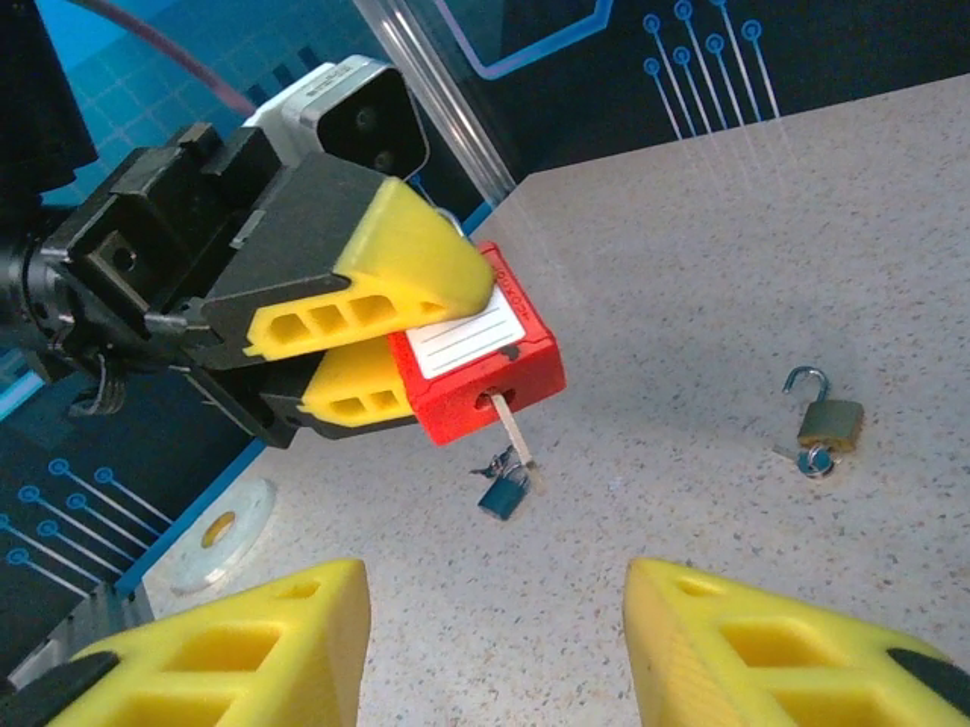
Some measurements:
### For someone opposite the camera, to bring the small brass padlock seen at (826, 423) closer to the key seen at (508, 417), should I say move it to your left or right?
Right.

### From the camera's view, which side of the small brass padlock seen at (826, 423) should I push, left or right, to slide it away from the key seen at (508, 417)?
Left.

